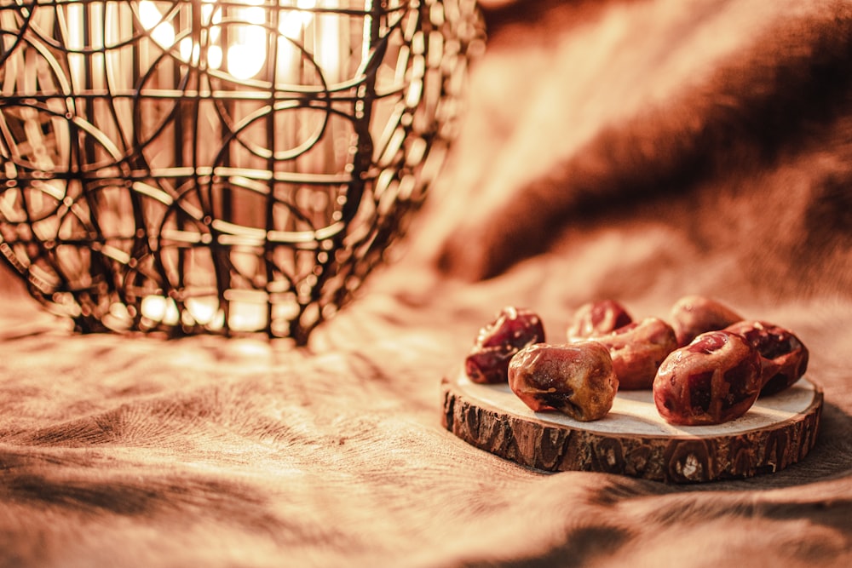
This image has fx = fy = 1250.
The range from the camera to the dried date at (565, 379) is 0.392 m.
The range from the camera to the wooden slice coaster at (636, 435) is 0.385 m.
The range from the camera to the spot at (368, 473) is 0.394 m.
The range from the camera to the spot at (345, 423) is 0.439 m.
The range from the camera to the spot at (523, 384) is 0.398 m.
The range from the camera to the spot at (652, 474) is 0.386 m.
